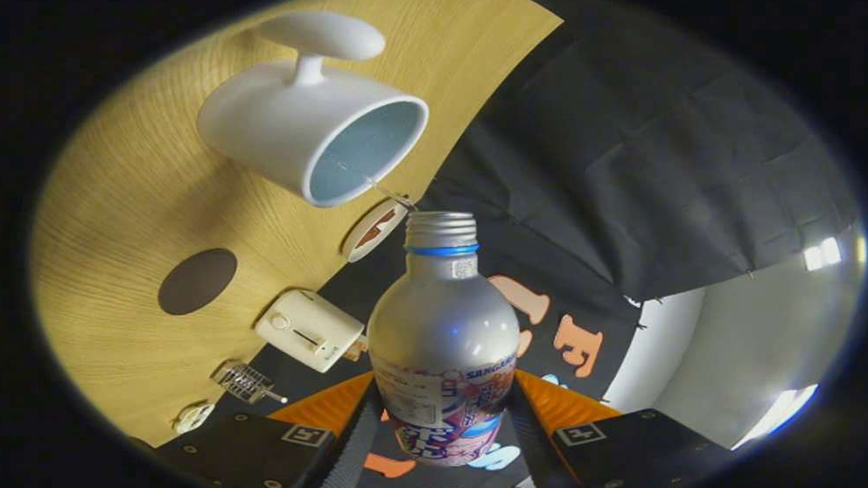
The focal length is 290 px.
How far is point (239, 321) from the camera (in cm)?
36.8
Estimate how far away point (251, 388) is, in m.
0.48
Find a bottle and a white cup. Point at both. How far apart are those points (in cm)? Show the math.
Bottle: at (443, 324), depth ≈ 9.1 cm
White cup: at (318, 126), depth ≈ 7.4 cm
Gap across the image ≈ 8.3 cm
Depth gap = 9.1 - 7.4 = 1.7 cm
Distance = √(gap across the image² + depth gap²) = √(8.3² + 1.7²) = 8.5 cm
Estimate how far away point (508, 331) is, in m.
0.10
